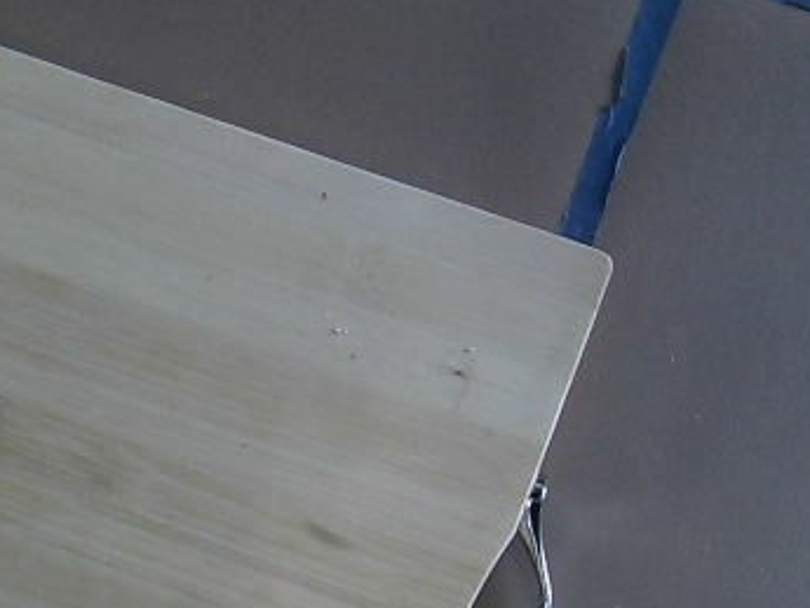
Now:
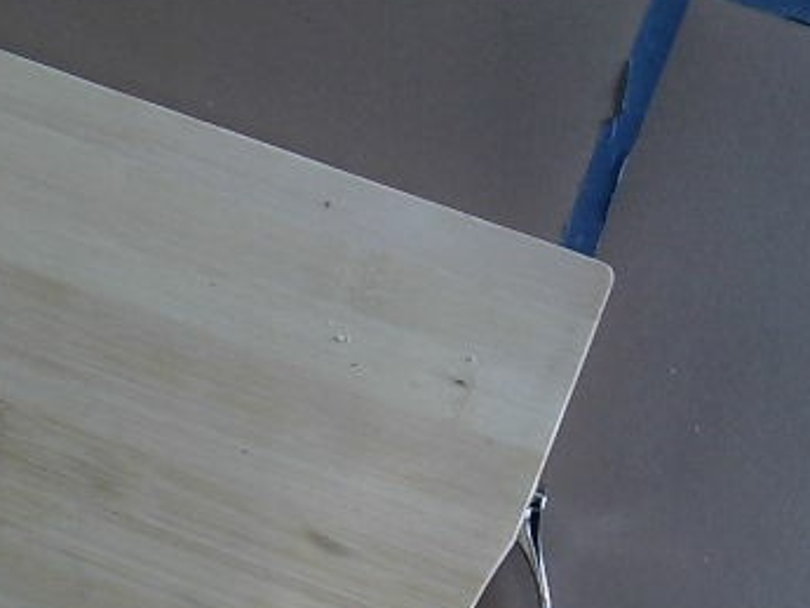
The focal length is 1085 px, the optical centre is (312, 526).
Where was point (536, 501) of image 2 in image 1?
[536, 491]
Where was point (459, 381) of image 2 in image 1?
[457, 372]
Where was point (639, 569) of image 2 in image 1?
[641, 559]
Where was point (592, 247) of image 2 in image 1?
[591, 236]
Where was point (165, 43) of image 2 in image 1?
[160, 35]
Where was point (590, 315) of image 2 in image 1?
[589, 305]
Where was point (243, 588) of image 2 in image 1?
[243, 581]
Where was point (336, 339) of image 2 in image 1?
[335, 331]
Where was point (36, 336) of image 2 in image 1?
[33, 332]
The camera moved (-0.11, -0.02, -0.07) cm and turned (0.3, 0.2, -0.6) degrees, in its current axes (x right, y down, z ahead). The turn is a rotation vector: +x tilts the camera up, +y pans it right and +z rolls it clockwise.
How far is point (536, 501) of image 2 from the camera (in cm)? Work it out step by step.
In image 1: (536, 491)
Lens distortion: small
Corrected for the turn = (536, 491) rotated by (-0.3, -0.2, 0.6) degrees = (532, 499)
Parallax in x = 532 − 536 = -4 px, too small to triangulate
Depth ≈ 31.6 cm
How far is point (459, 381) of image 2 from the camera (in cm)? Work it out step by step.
In image 1: (457, 372)
Lens distortion: small
Corrected for the turn = (457, 372) rotated by (-0.3, -0.2, 0.6) degrees = (455, 379)
Parallax in x = 455 − 459 = -4 px, too small to triangulate
Depth ≈ 30.6 cm
